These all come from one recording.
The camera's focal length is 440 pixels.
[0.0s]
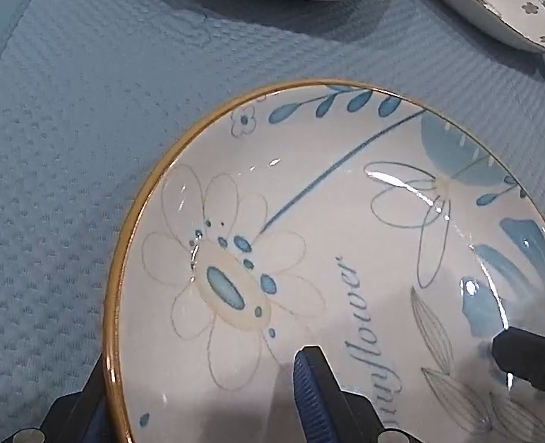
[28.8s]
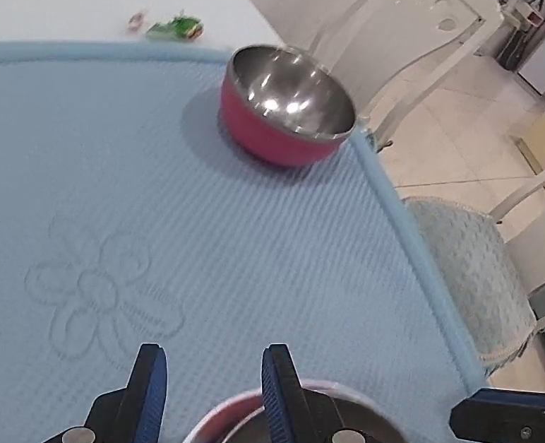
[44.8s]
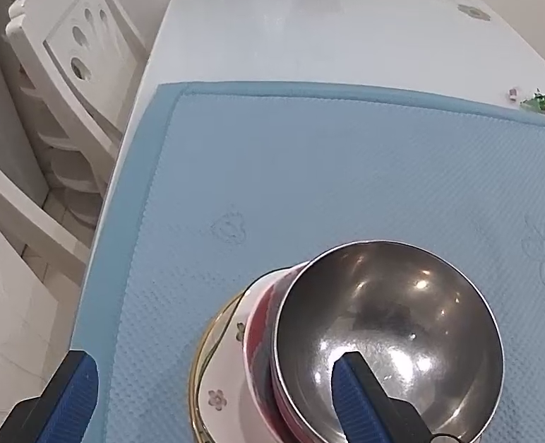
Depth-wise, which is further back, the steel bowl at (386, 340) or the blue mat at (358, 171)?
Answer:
blue mat
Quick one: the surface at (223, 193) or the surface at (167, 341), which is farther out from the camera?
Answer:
surface at (223, 193)
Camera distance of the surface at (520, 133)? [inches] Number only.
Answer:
20.4
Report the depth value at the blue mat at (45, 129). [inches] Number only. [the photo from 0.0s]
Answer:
5.8
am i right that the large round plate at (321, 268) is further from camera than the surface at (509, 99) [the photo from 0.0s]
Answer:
Nope.
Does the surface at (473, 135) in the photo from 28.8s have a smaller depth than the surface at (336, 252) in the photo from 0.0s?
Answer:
Nope.
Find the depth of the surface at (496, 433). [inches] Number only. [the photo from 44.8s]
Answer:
10.6
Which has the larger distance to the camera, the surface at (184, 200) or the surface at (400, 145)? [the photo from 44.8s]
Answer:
surface at (400, 145)
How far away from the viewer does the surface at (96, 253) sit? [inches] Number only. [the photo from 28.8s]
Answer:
10.1
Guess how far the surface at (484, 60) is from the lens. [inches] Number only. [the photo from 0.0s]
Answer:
11.5
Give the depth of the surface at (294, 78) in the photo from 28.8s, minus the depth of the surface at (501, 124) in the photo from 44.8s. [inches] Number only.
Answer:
-5.5
